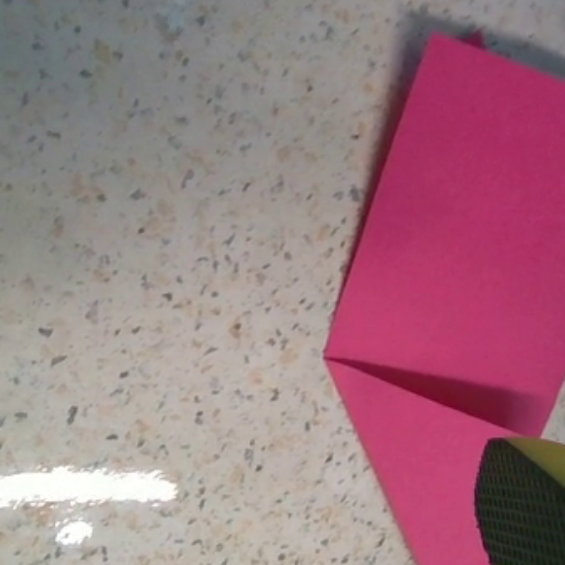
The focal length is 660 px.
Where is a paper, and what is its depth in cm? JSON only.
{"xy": [513, 175], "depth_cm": 19.7}
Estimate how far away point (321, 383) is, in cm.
19.1
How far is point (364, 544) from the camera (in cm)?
21.1
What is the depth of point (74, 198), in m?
0.146
